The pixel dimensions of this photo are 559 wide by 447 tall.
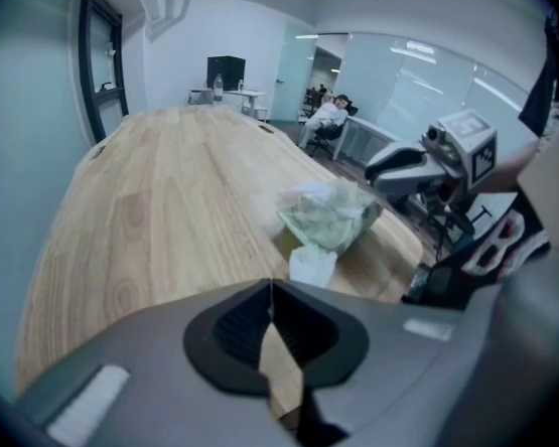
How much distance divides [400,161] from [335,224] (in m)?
0.150

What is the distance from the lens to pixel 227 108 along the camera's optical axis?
0.821 m

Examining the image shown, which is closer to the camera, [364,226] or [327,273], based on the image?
[327,273]

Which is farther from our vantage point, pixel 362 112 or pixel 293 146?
pixel 362 112

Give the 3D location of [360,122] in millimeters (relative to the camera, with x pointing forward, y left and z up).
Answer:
(1822, -1222, 1454)

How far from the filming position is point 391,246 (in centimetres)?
27.5

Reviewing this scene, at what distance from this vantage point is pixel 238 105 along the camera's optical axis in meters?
2.450

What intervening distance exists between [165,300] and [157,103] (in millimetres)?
3273

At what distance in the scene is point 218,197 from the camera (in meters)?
0.267

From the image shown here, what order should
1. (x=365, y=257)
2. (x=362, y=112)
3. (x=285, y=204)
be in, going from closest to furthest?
(x=365, y=257) → (x=285, y=204) → (x=362, y=112)

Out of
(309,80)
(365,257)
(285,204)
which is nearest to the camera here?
(365,257)

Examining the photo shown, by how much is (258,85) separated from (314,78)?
67.20 inches

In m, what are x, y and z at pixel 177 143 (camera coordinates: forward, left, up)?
(0.383, 0.325, 0.252)

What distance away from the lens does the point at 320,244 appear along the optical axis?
0.196m

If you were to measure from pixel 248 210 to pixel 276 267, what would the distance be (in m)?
0.112

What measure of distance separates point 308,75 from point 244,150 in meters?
4.219

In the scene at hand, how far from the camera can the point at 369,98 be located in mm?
2034

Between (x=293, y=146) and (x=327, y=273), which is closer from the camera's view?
(x=327, y=273)

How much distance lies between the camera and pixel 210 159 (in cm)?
34.9

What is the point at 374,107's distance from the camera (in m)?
2.046

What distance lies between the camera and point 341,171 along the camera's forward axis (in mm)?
2249

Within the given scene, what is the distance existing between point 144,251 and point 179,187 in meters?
0.147

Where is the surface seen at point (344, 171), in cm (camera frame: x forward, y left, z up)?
(226.7, -106.5, 81.5)
